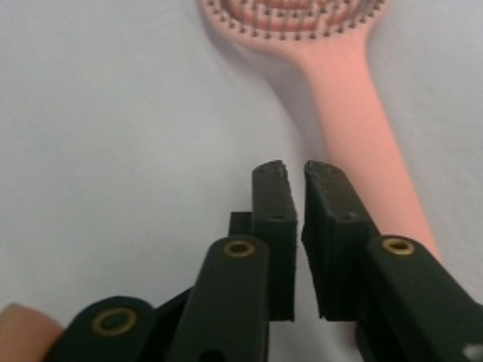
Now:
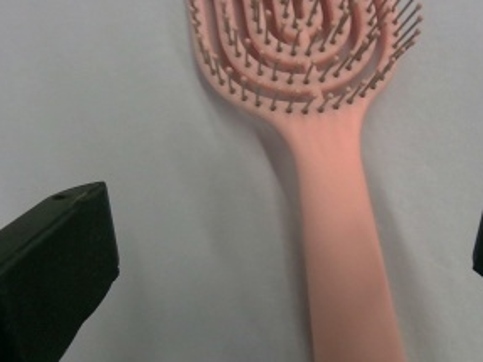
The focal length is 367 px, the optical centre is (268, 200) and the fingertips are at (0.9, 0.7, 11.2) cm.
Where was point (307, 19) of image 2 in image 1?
out of view
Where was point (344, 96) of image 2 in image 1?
[346, 23]
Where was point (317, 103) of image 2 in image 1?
[322, 30]
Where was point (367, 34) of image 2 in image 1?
out of view
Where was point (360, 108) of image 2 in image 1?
[363, 31]
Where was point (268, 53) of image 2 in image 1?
out of view
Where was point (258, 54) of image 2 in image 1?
[263, 1]
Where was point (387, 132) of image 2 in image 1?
[388, 67]
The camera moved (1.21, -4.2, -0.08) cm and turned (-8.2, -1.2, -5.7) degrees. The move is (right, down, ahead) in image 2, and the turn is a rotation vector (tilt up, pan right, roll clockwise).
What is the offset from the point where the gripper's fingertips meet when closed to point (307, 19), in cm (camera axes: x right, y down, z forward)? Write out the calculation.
Match in image 1: out of view, so can't triangulate
Depth by eye ≈ 12.9 cm
Right of the camera = (x − centre x) × depth ÷ focal length = (307 − 268) × 12.9 ÷ 367 = 1.4 cm
Down from the camera = (y − centre y) × depth ÷ focal length = (19 − 200) × 12.9 ÷ 367 = -6.4 cm
From the fingertips = (right, down, depth) − fingertips = (1.4, -6.4, 12.9) − (0.9, 0.7, 11.2) = (0.5, -7.1, 1.7) cm
Between the fingers? no
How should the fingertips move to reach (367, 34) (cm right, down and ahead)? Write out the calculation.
Match in image 1: out of view, so can't triangulate
Depth by eye ≈ 12.9 cm
Right of the camera = (x − centre x) × depth ÷ focal length = (367 − 268) × 12.9 ÷ 367 = 3.5 cm
Down from the camera = (y − centre y) × depth ÷ focal length = (34 − 200) × 12.9 ÷ 367 = -5.8 cm
From the fingertips = (right, down, depth) − fingertips = (3.5, -5.8, 12.9) − (0.9, 0.7, 11.2) = (2.6, -6.5, 1.7) cm
Between the fingers? no
